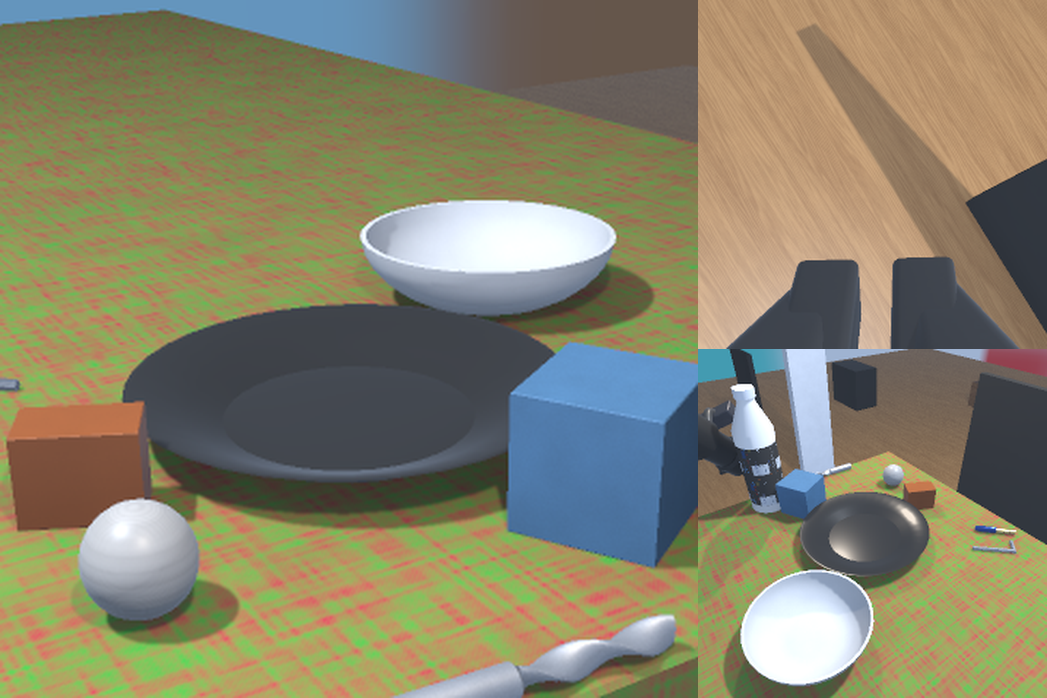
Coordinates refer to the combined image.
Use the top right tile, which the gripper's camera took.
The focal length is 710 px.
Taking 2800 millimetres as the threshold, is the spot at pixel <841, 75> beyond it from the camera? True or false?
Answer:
false
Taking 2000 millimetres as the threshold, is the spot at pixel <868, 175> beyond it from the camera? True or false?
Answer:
false
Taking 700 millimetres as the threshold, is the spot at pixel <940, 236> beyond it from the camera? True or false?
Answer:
true
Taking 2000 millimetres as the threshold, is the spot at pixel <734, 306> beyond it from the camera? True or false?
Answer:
false
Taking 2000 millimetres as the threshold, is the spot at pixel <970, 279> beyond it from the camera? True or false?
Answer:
false
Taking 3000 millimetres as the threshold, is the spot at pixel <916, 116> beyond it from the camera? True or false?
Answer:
false
